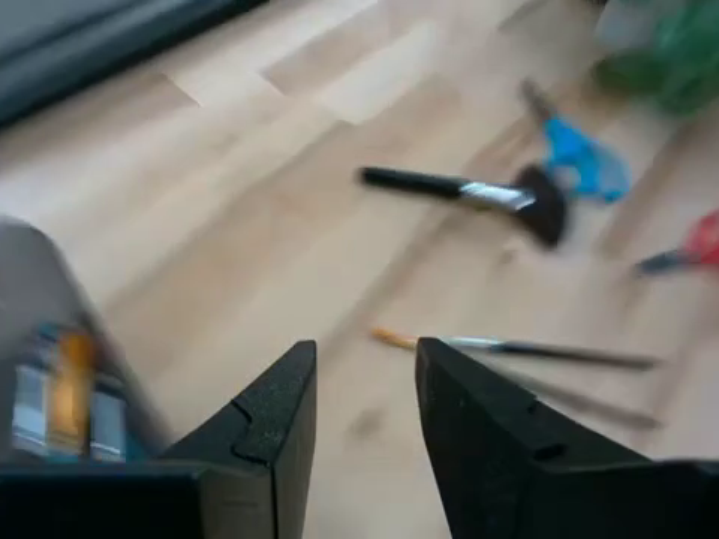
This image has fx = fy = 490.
### How far does the black-handled brush at (532, 201) sit to either side of the jaws?
A: left by 13 cm B: right by 13 cm
B: right by 13 cm

### Is the gripper going to be short of the black-handled brush at (532, 201) even after moving 10 cm in the direction it points?
A: Yes B: No
A: Yes

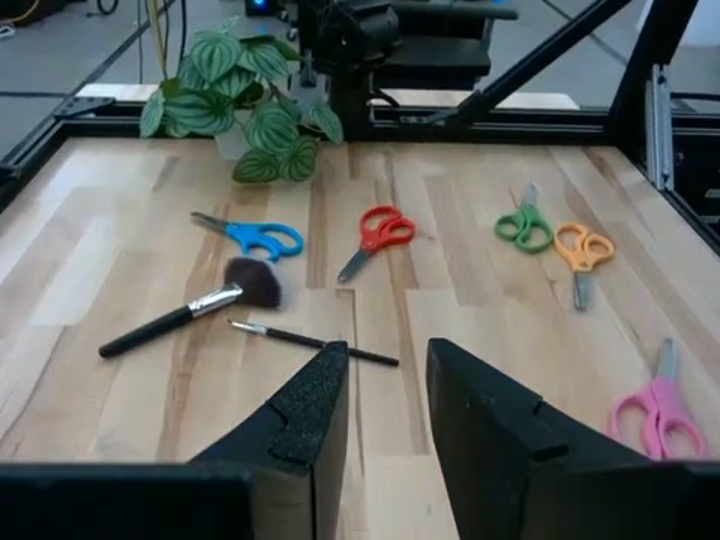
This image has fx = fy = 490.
### How far does the thin black paintbrush at (254, 329) sit to either side of the jaws?
A: left by 8 cm B: right by 8 cm
A: left by 8 cm

### Is the gripper going to be short of the thin black paintbrush at (254, 329) even after moving 57 cm in the direction it points?
A: Yes B: No
B: No

